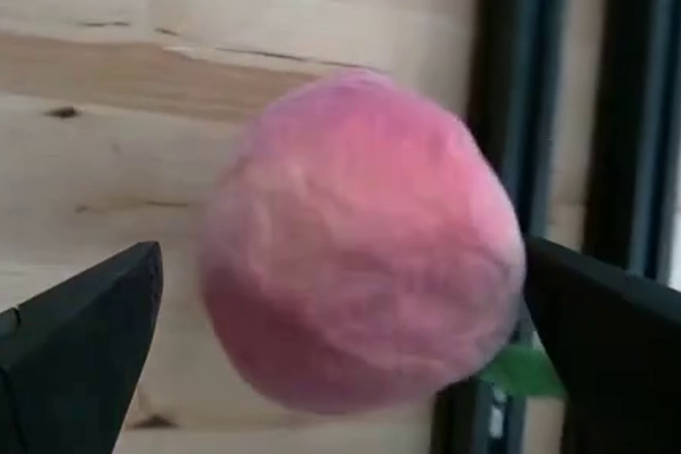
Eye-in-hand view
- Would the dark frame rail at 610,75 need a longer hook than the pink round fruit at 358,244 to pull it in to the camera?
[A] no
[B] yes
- [B] yes
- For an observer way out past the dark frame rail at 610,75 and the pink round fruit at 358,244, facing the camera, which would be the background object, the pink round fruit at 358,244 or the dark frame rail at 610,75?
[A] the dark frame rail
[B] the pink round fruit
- [B] the pink round fruit
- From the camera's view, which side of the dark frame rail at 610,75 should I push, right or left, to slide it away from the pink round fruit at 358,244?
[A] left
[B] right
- [A] left
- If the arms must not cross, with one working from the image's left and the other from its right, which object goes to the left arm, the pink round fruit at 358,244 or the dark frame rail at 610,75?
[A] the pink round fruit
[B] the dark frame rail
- [A] the pink round fruit
